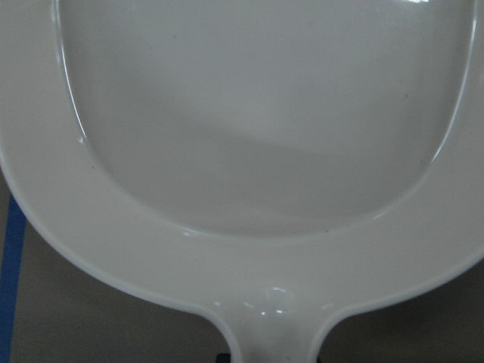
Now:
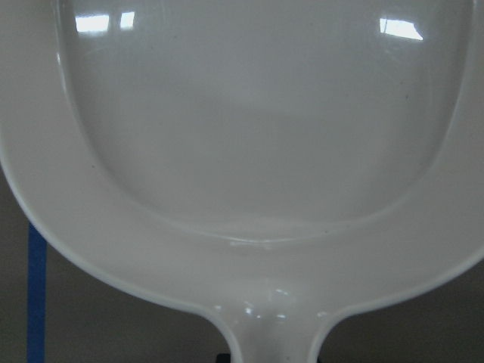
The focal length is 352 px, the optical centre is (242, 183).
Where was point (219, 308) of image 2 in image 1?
moved
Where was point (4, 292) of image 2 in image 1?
out of view
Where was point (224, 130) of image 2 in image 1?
out of view
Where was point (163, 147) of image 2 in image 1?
out of view
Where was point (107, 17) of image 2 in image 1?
out of view
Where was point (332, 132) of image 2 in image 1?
out of view
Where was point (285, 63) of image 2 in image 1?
out of view
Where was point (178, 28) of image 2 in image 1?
out of view
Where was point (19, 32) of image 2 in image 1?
out of view
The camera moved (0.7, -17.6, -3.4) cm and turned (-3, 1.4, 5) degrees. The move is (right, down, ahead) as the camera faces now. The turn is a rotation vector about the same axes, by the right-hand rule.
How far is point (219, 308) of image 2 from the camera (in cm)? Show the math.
Same point in image 1: it moved, so can't triangulate
Estimated depth ≈ 13.6 cm
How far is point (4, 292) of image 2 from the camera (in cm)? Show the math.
Same point in image 1: out of view, so can't triangulate
Estimated depth ≈ 20.0 cm
